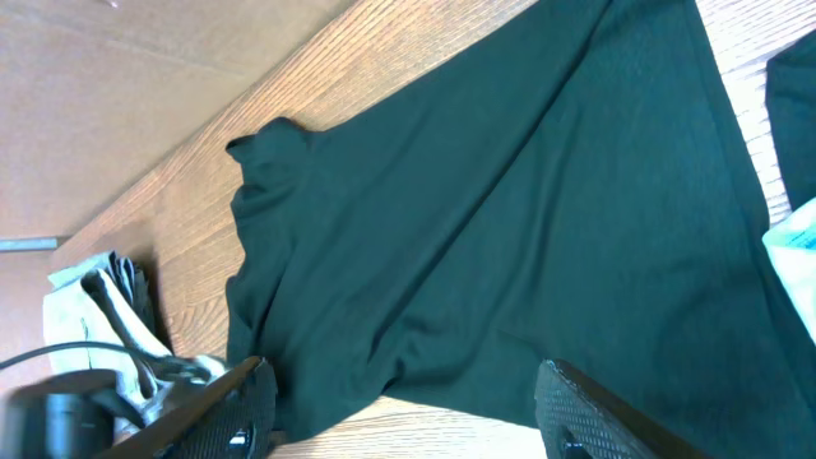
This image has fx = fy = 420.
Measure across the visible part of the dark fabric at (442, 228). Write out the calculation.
True span ≈ 54.9 cm
Edge pixels: (237, 228), (765, 228)
Span in the image = 765 - 237 = 528 px
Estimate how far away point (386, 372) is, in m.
0.432
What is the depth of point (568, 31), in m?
0.343
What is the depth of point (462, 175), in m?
0.393
